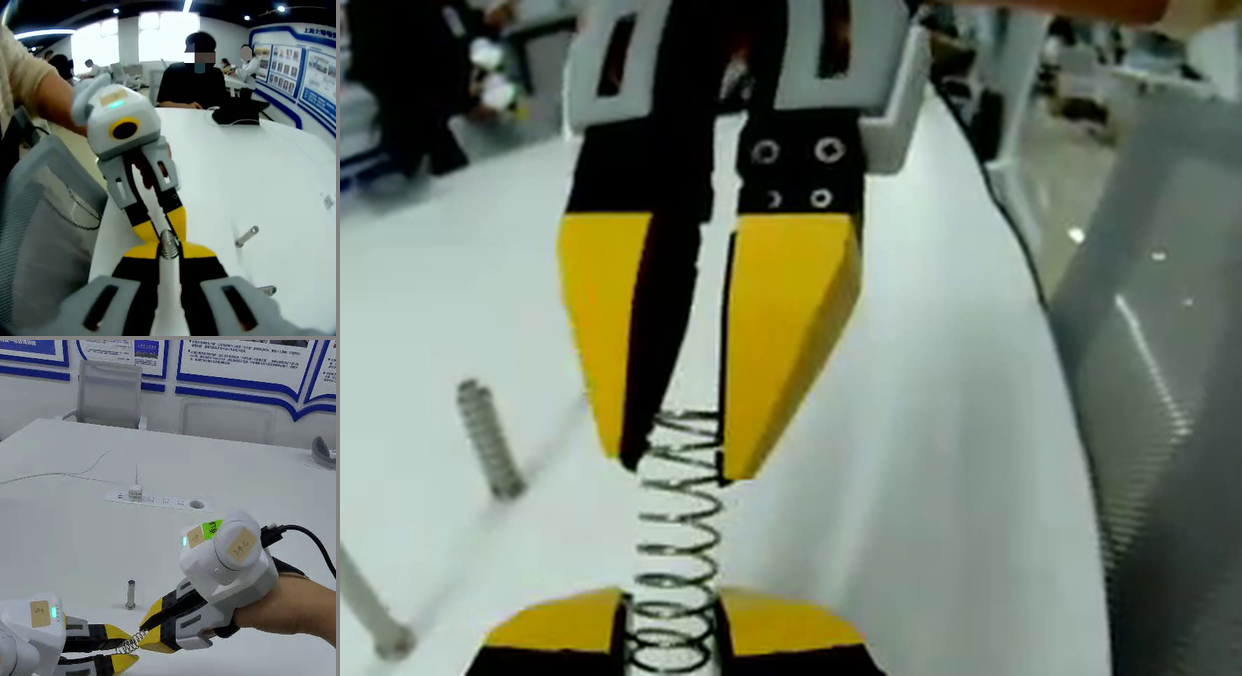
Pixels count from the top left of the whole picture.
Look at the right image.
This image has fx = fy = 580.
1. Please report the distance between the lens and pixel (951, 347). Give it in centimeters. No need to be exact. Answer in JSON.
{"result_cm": 33}
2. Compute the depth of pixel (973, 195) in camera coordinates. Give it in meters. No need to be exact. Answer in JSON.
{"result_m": 0.61}
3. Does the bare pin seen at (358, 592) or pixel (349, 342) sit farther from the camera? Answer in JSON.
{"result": "pixel (349, 342)"}
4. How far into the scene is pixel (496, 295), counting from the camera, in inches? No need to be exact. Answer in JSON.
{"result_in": 17}
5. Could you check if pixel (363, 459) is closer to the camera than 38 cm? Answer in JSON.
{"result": true}
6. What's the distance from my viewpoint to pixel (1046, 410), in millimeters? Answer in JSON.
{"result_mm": 273}
